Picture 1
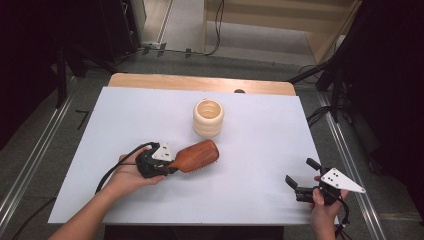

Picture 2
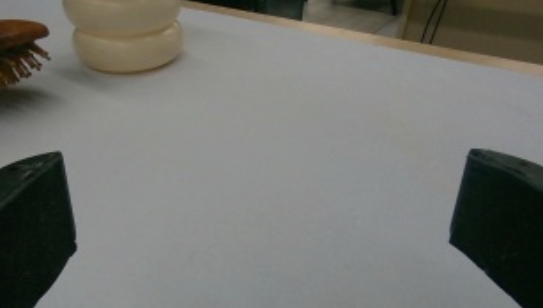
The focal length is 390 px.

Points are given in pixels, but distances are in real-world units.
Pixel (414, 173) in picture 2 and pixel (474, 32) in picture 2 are 139.9 centimeters apart.
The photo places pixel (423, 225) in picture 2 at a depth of 19.9 centimeters.
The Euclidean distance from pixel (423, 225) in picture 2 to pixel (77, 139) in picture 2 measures 21.7 centimeters.
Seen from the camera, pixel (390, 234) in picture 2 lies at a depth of 19.2 centimeters.
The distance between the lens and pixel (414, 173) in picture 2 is 23.6 centimeters.
